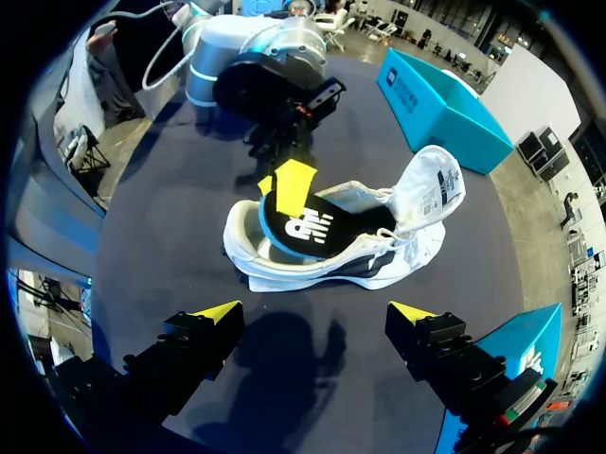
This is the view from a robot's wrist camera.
For the spot at pixel 376,362 and the spot at pixel 307,172, how much farther from the camera is the first?
A: 0.03 m B: 0.05 m C: 0.07 m D: 0.11 m
-> C
what is distance of the spot at pixel 468,255 to the camera
A: 0.54 m B: 0.30 m
-> B
I'm checking: the spot at pixel 223,145 further than 0.6 m from the camera?
A: No B: Yes
-> A
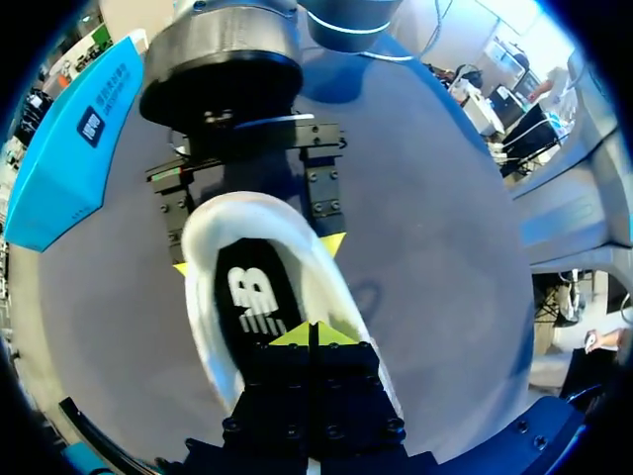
For the spot at pixel 448,232 and the black insole located at 253,297, how much farther from the camera is the first?
A: 0.04 m B: 0.05 m C: 0.08 m
-> C
what is distance of the spot at pixel 194,303 to the camera
A: 0.05 m B: 0.03 m C: 0.02 m D: 0.09 m
-> D
I'm checking: the spot at pixel 440,99 further than 0.14 m from the camera?
A: No B: Yes
-> B
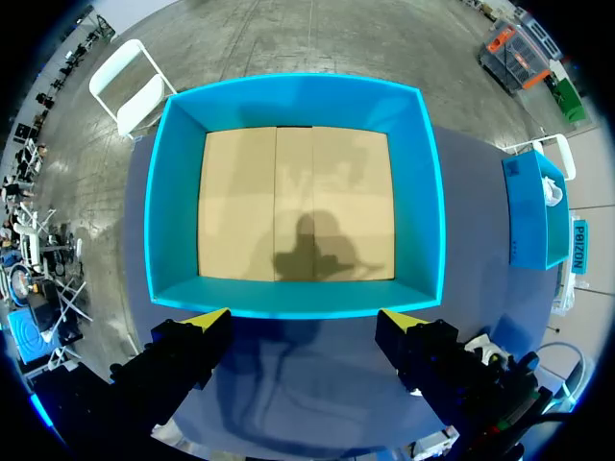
For the spot at pixel 188,82 and the shoebox located at 288,297, how much farther from the camera is the first?
A: 1.70 m B: 0.83 m
-> B
what is distance of the spot at pixel 389,367 to the camera
A: 0.34 m B: 1.40 m C: 0.69 m D: 2.84 m
-> A
I'm checking: the spot at pixel 316,292 further than 0.4 m from the camera?
A: No B: Yes
-> A
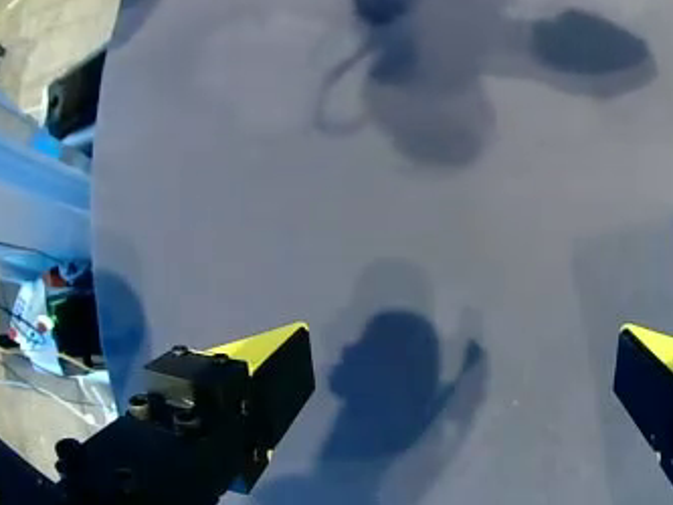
For the spot at pixel 530,217 and the spot at pixel 265,407, how much farther from the camera is the first?
A: 0.07 m B: 0.13 m C: 0.27 m
-> C
what is distance of the spot at pixel 494,170 to the camera
A: 0.24 m B: 0.37 m C: 0.16 m
-> B
I'm checking: the spot at pixel 607,196 further than 0.85 m from the camera?
A: No B: Yes
-> A
